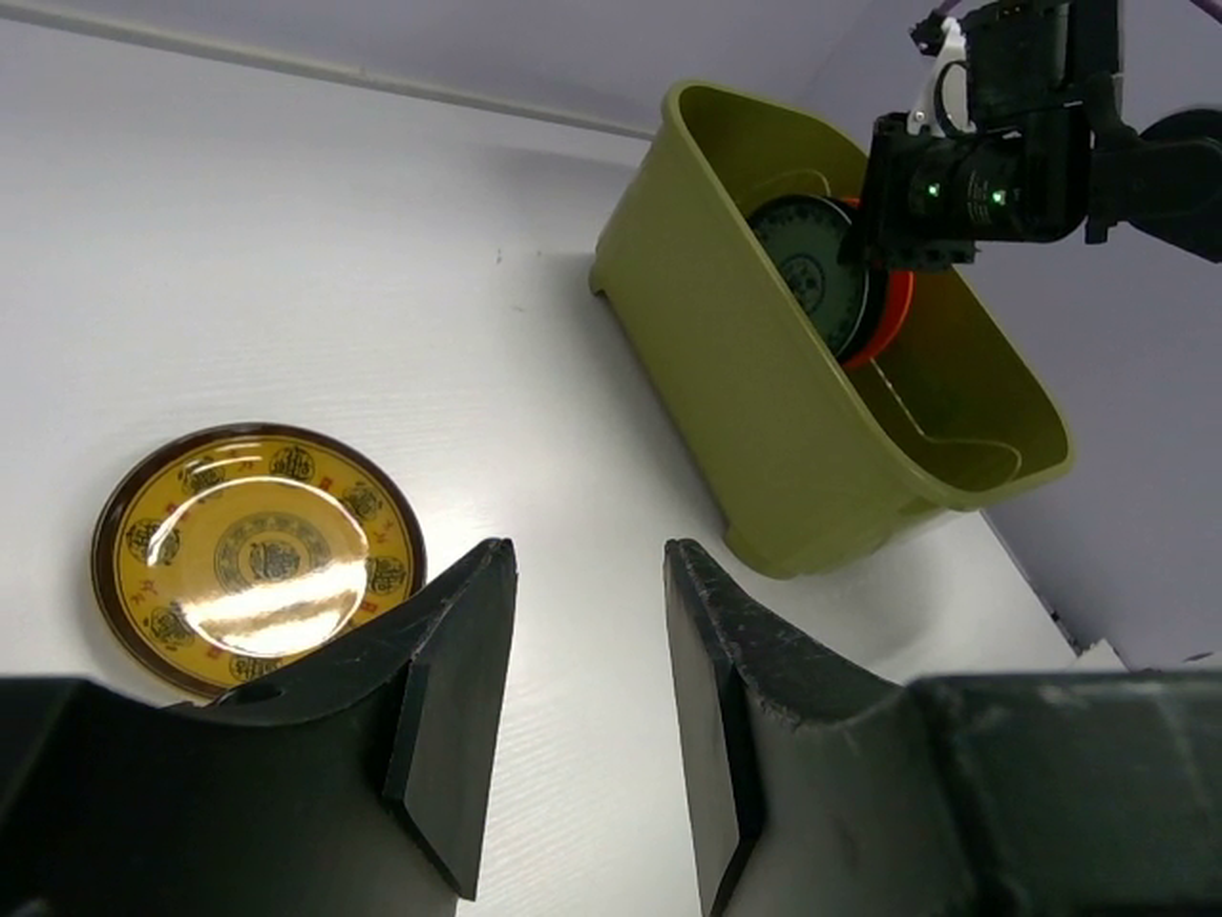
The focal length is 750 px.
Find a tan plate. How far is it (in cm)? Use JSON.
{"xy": [252, 543], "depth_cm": 36.3}
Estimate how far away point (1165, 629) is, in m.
0.727
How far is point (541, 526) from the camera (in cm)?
47.3
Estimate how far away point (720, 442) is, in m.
0.546
